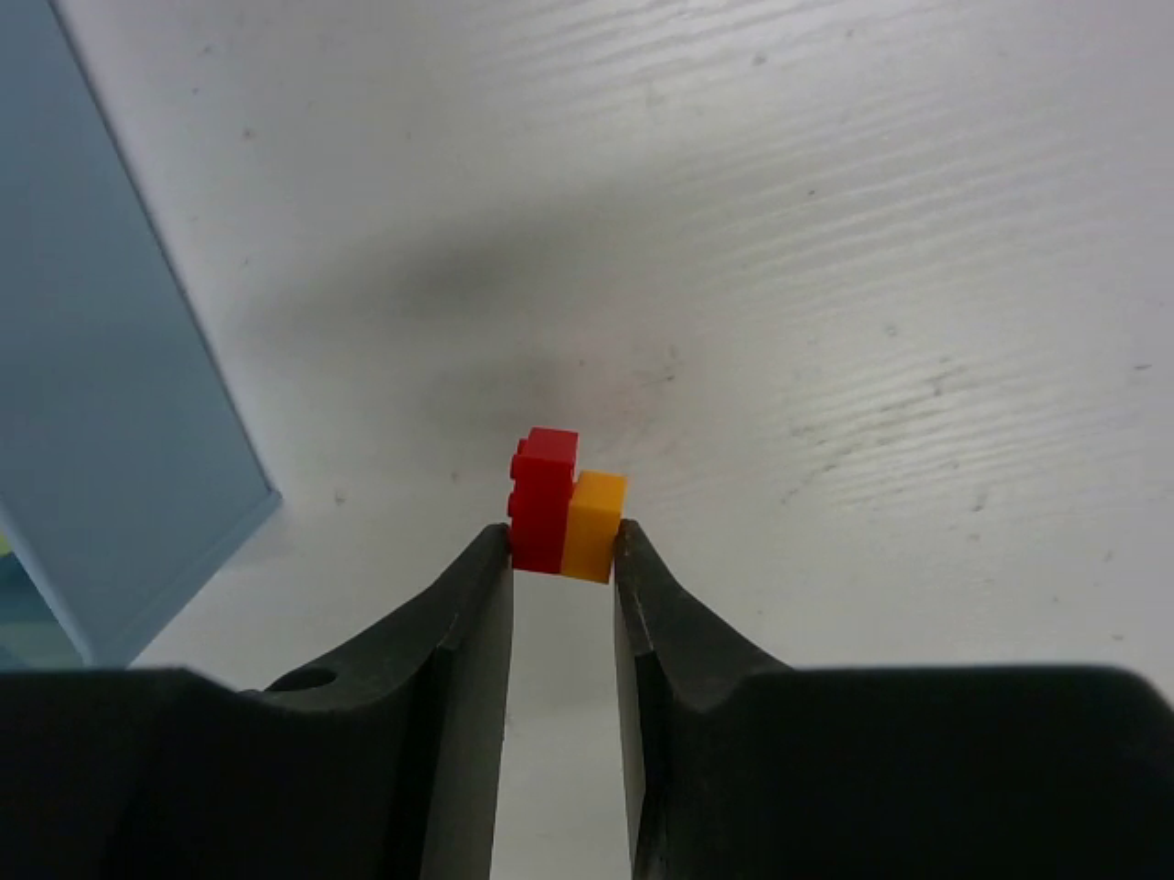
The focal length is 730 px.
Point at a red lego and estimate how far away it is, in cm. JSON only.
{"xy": [543, 462], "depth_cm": 13.3}
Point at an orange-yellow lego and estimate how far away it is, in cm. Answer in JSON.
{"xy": [597, 503], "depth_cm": 13.4}
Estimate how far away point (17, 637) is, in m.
0.150
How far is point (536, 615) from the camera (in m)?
0.205
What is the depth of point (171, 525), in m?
0.155
